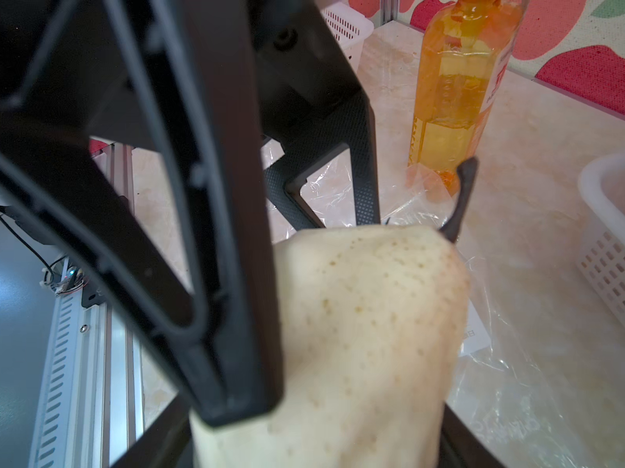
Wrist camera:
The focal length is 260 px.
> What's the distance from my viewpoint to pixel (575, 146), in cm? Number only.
37.0
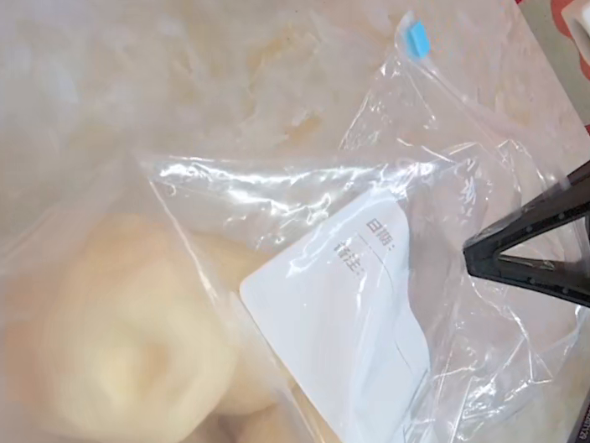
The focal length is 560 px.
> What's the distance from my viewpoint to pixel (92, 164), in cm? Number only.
28.8
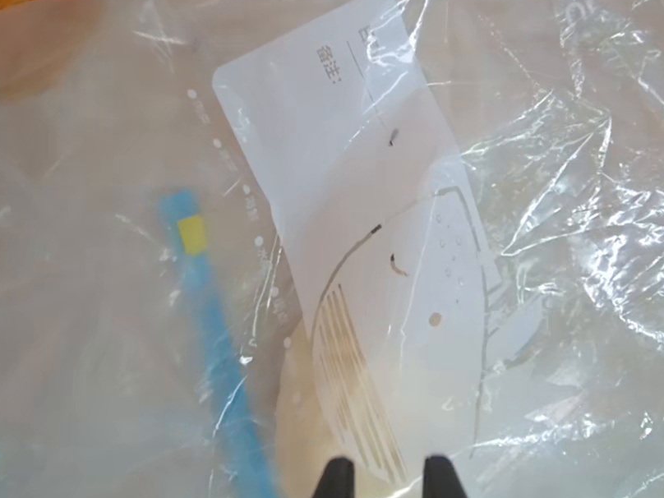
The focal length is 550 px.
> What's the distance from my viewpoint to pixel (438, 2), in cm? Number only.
26.0
